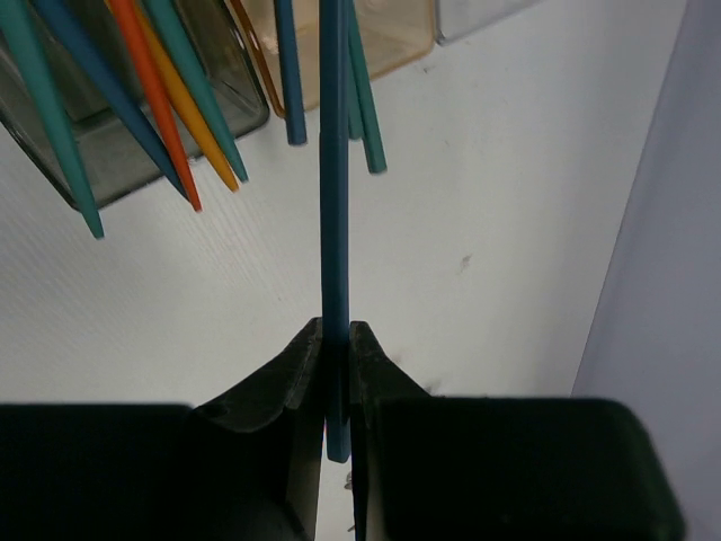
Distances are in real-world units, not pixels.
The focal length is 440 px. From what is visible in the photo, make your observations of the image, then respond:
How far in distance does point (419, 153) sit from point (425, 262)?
104mm

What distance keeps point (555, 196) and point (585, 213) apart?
3.06 inches

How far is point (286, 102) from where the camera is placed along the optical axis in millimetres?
169

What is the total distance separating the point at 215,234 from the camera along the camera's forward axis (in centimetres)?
25.9

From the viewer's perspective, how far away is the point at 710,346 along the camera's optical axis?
0.576m

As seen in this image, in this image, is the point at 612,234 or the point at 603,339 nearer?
the point at 612,234

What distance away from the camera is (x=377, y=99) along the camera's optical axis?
0.268m

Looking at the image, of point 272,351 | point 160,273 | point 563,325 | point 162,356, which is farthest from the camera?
point 563,325

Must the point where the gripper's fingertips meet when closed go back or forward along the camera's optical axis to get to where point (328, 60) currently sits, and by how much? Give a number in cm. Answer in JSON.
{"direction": "back", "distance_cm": 4.2}

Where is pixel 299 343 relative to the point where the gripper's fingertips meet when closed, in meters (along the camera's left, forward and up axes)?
(0.010, -0.033, 0.000)

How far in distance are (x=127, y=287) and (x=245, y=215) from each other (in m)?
0.078

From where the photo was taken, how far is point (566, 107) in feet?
1.213

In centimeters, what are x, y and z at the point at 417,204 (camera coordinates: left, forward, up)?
(-4.7, 33.8, 5.6)

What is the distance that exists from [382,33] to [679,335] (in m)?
0.629

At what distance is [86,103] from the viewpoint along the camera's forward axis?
0.187 meters

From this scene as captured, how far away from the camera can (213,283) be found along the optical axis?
277 mm

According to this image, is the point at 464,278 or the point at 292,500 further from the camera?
the point at 464,278

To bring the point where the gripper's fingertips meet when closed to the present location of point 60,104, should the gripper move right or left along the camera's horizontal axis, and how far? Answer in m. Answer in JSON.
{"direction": "left", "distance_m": 0.089}

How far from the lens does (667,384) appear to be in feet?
2.218

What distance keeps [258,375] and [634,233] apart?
629mm

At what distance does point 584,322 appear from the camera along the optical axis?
0.685 m

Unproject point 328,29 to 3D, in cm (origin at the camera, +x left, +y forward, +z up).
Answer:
(0.7, 10.5, 6.0)

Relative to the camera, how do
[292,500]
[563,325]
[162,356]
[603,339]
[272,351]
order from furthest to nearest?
[603,339] → [563,325] → [272,351] → [162,356] → [292,500]

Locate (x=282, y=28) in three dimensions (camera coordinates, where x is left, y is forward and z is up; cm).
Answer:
(2.7, 16.1, 9.2)

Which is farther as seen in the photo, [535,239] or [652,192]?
[652,192]

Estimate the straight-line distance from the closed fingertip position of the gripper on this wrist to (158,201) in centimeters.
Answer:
14.0

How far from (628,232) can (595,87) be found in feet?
0.903
